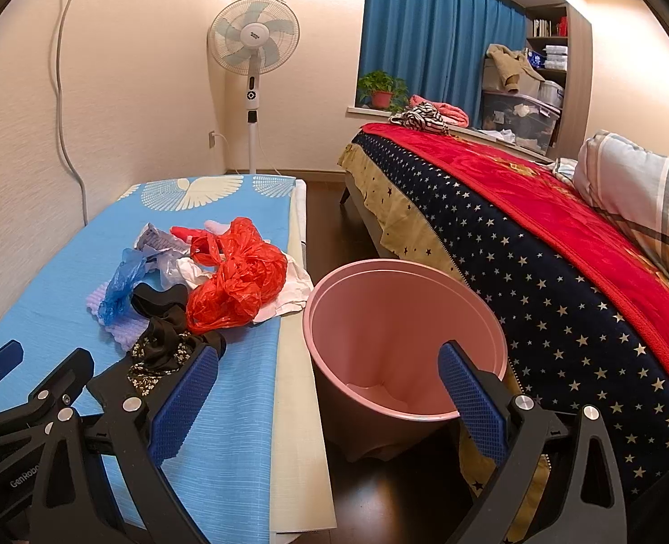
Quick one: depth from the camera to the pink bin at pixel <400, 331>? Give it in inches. 17.6 inches
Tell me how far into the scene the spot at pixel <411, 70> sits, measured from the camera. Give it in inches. 70.9 inches
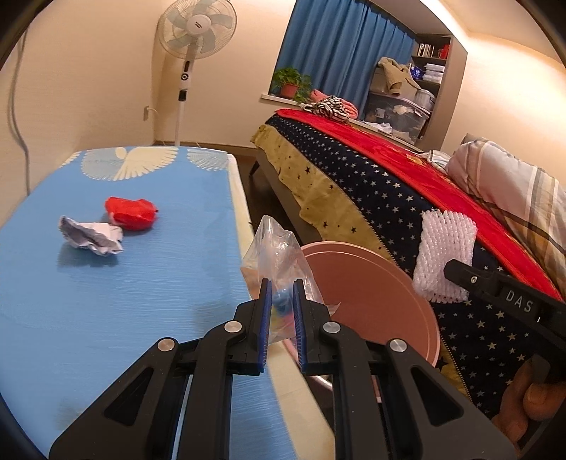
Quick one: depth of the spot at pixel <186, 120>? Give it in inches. 49.6 inches
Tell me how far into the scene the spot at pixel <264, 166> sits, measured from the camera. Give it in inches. 41.1 inches
